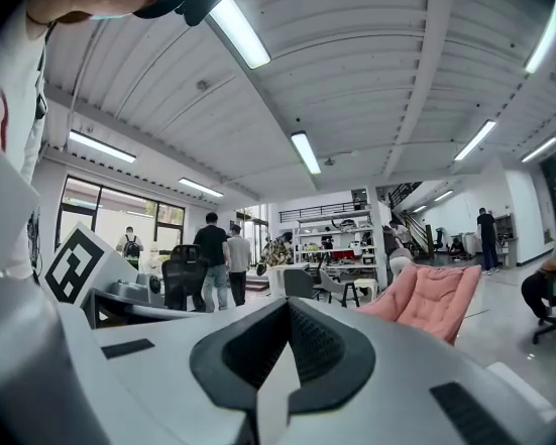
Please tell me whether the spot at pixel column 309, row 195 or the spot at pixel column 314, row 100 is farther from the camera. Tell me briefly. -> Farther: the spot at pixel column 309, row 195
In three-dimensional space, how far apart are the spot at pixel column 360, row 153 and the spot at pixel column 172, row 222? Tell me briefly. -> About 5.33 m, straight-line.
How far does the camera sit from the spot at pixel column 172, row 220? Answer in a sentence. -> That's 4.20 m.
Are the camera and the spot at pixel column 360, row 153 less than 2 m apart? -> No
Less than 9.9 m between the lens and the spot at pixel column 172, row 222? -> Yes
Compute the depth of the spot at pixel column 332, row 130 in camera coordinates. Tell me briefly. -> Estimated at 2.18 m.
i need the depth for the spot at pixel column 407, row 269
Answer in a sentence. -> The spot at pixel column 407, row 269 sits about 0.93 m away.
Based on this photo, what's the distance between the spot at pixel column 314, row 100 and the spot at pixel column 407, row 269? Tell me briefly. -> roughly 2.17 m
